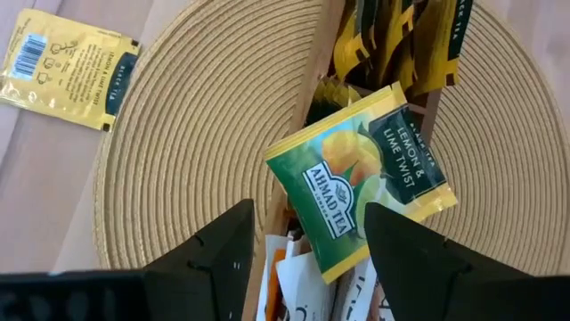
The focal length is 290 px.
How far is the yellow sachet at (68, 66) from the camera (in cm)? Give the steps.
Physical size ≈ 6.3 cm
Opposite edges: (55, 116), (81, 23)
Size in pixels = √((81 − 55)² + (116 − 23)²) = 97 px
Distance = focal length × physical size / size in pixels = 290 × 6.3 / 97 = 18.8 cm
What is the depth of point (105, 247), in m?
0.186
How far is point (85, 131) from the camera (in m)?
0.188
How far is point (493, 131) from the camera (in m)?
0.232
